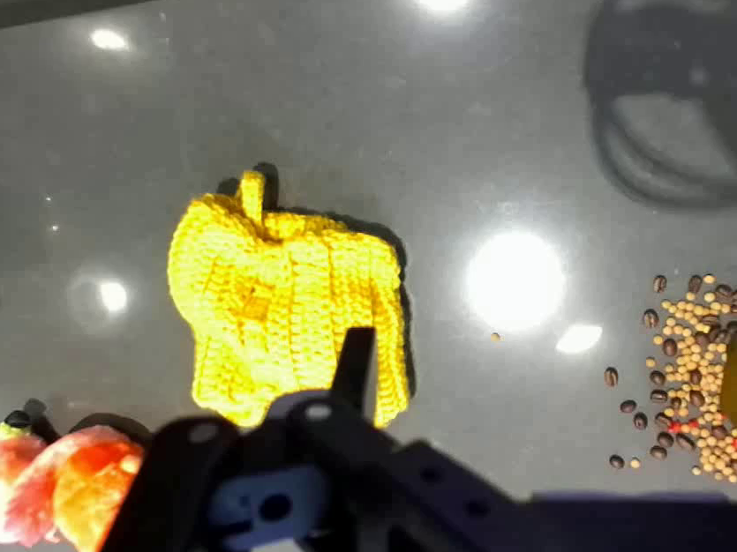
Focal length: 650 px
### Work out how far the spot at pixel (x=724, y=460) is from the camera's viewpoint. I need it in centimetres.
It's about 39.5 cm away.

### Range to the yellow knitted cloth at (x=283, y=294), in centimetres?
The yellow knitted cloth at (x=283, y=294) sits about 44.5 cm away.

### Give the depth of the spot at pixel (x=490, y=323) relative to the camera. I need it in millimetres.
I'd say 437 mm.

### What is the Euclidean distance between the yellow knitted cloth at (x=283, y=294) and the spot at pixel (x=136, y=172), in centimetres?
They're about 16.6 cm apart.

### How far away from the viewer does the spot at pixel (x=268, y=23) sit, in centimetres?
The camera is 45.2 cm from the spot at pixel (x=268, y=23).

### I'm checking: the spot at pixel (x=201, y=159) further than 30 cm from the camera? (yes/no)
Yes.

